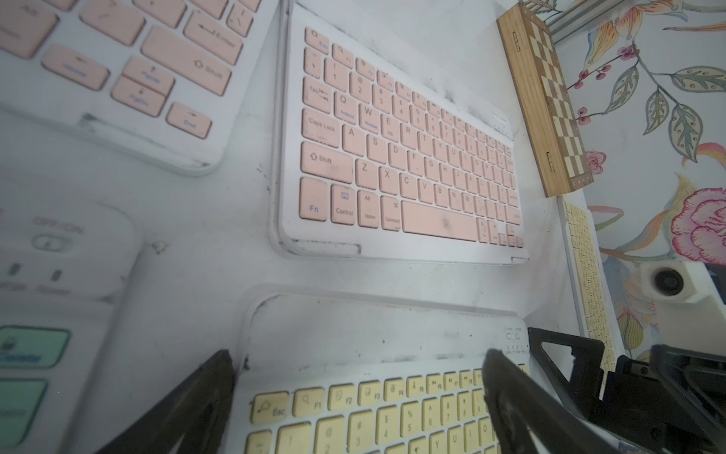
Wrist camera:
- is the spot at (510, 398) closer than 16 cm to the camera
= yes
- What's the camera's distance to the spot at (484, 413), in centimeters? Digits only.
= 16.7
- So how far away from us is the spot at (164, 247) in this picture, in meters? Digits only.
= 0.091
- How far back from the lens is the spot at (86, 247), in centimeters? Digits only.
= 7.8
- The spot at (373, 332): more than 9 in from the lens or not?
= no
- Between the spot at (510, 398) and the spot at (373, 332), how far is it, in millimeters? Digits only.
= 65
